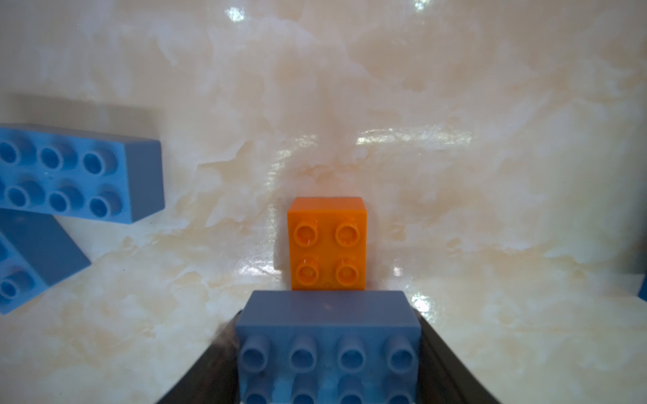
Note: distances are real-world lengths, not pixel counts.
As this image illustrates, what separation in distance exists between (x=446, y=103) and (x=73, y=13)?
16.2cm

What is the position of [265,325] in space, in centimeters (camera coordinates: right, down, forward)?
(-1.9, 3.9, 7.6)

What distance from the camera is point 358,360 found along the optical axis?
76 millimetres

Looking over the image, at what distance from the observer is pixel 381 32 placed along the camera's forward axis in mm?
93

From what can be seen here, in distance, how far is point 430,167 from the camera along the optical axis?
104mm

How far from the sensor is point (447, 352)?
7.3cm

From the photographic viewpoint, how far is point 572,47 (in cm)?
9.1

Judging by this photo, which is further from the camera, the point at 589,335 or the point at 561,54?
the point at 589,335

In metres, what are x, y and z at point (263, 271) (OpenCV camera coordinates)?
(-0.031, 0.036, 0.119)

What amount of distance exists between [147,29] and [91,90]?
0.122 ft

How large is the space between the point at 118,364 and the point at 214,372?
12.1 cm

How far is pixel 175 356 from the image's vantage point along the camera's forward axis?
0.441 ft

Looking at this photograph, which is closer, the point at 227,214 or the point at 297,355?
the point at 297,355

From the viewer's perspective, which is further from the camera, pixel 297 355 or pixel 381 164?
pixel 381 164

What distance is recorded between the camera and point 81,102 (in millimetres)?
104

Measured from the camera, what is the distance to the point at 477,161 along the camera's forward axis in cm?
10.2

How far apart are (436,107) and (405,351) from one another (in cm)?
9.0

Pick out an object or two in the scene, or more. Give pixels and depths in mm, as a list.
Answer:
- orange brick (327,244): 93 mm
- counter (455,174): 104 mm
- blue brick (329,335): 76 mm
